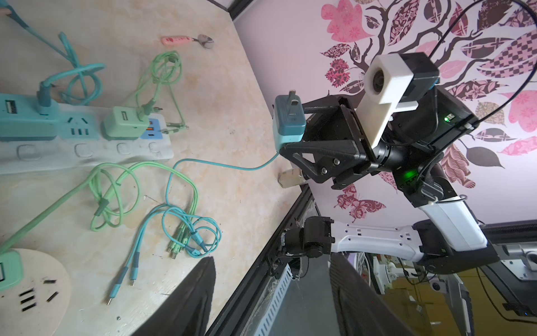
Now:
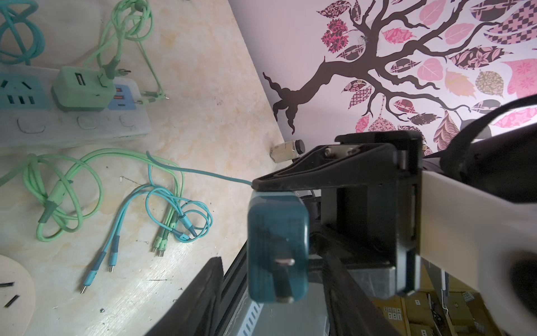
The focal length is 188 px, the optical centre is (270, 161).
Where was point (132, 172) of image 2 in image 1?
[153, 192]
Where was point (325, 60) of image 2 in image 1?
[329, 93]
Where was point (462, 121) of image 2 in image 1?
[468, 149]
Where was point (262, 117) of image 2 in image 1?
[271, 144]
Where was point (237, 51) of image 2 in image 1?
[249, 87]
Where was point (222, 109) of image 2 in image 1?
[234, 138]
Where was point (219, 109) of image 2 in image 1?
[232, 138]
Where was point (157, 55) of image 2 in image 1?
[181, 94]
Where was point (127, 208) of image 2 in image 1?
[147, 225]
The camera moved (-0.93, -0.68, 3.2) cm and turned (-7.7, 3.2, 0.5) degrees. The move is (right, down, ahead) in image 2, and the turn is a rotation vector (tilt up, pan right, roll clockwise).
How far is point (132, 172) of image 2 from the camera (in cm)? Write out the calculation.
Match in image 1: (153, 192)
Lens distortion: small
With the camera's turn undone = (153, 192) rotated by (7.7, -3.2, -0.5) degrees = (140, 168)
Disparity in x = 140 − 132 = 8 px, too small to triangulate
Depth ≈ 27.5 cm
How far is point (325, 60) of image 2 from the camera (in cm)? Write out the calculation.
Match in image 1: (329, 93)
Lens distortion: small, but non-square pixels can throw off triangulation
Depth ≈ 66.4 cm
